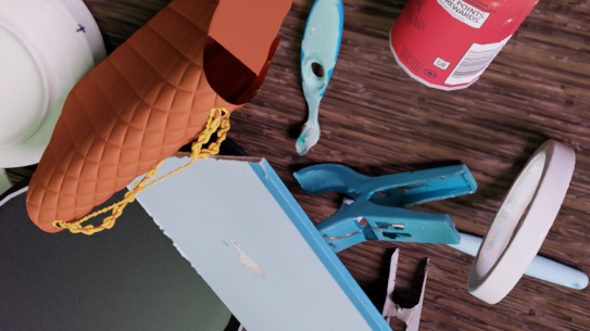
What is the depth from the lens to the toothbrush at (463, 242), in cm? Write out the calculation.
Edge pixels: (342, 202), (589, 284)
True span across the view ≈ 16.4 cm
Span in the image = √((589 − 342)² + (284 − 202)²) = 260 px
Focal length ≈ 1000 px
Depth = focal length × true span / span in the image = 1000 × 16.4 / 260 = 63.1 cm
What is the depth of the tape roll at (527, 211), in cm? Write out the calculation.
Edge pixels: (564, 143), (481, 300)
True span across the view ≈ 9.4 cm
Span in the image = √((564 − 481)² + (300 − 143)²) = 178 px
Depth = focal length × true span / span in the image = 1000 × 9.4 / 178 = 52.8 cm
